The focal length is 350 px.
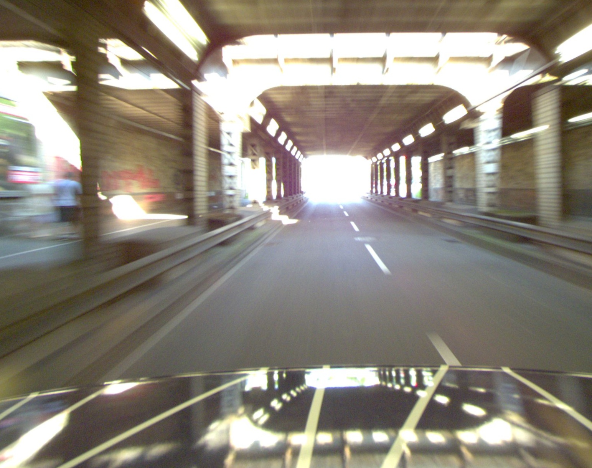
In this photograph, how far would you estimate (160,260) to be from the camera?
5.29m

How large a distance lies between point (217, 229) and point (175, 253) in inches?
108

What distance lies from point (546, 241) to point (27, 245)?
1225 centimetres

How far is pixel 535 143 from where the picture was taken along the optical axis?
16874mm

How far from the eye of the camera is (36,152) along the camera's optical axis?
11184 mm

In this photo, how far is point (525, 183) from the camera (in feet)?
59.7

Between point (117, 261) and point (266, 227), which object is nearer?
point (117, 261)

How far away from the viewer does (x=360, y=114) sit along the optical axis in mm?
14853

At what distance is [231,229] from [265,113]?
6099 mm

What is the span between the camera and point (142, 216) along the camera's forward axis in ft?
57.4

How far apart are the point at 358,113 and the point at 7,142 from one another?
1173 cm

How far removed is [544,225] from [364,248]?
4.20 m

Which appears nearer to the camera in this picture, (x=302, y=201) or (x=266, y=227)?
(x=266, y=227)

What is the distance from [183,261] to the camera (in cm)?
592

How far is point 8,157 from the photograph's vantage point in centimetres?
1028

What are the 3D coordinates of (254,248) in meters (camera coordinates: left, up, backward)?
(1.03, -0.33, -9.42)

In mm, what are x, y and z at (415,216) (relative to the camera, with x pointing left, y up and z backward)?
(-5505, 802, -15523)

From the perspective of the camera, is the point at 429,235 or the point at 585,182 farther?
the point at 585,182

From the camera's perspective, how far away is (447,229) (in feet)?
36.8

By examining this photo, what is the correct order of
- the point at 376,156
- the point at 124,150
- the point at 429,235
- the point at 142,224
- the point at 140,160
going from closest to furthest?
1. the point at 429,235
2. the point at 142,224
3. the point at 124,150
4. the point at 140,160
5. the point at 376,156

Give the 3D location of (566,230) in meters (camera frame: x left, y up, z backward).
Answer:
(-4.96, 0.06, -6.00)

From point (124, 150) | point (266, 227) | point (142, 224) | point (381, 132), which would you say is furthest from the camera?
point (381, 132)

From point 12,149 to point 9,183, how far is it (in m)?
0.95
